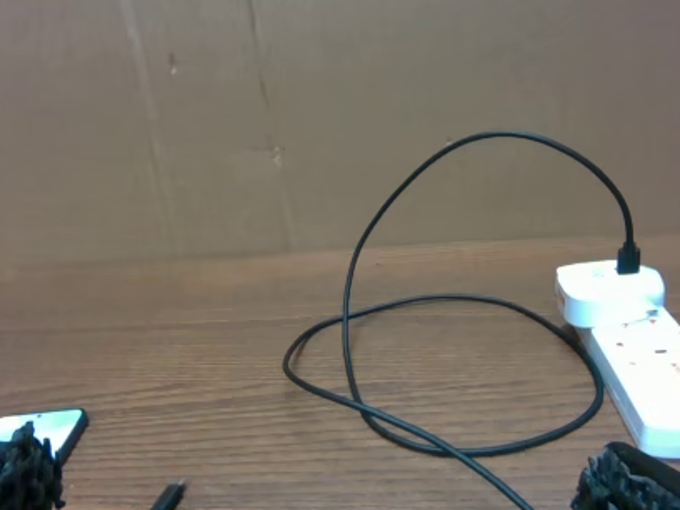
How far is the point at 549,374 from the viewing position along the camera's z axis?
0.389 metres

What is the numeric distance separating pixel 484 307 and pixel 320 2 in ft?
1.119

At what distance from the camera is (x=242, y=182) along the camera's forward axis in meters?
0.631

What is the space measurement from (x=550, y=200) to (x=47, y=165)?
0.593 meters

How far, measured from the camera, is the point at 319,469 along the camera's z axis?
33.4cm

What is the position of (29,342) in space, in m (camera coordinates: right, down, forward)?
(-0.308, 0.087, 0.527)

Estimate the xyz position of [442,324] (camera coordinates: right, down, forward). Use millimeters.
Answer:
(88, 60, 467)

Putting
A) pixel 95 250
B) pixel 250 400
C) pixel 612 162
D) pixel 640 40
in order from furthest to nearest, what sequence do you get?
pixel 95 250, pixel 612 162, pixel 640 40, pixel 250 400

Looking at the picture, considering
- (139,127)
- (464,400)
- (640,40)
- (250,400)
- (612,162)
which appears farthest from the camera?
(139,127)

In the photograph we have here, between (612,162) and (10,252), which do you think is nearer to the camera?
(612,162)

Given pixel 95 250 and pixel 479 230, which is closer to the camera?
pixel 479 230

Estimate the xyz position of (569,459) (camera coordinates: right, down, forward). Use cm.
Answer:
(13.6, 12.1, 31.7)

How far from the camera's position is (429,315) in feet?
1.579

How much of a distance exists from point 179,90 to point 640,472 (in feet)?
1.985

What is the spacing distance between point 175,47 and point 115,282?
0.907 feet

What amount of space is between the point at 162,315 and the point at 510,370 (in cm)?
33.9

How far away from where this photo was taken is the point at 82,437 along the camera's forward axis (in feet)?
1.271

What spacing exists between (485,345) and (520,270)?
138 millimetres

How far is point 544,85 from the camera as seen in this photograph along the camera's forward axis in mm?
547

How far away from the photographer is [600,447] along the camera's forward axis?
322mm

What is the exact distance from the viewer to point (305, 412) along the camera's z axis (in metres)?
0.383

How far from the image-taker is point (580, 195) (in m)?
0.585

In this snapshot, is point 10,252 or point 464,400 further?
point 10,252
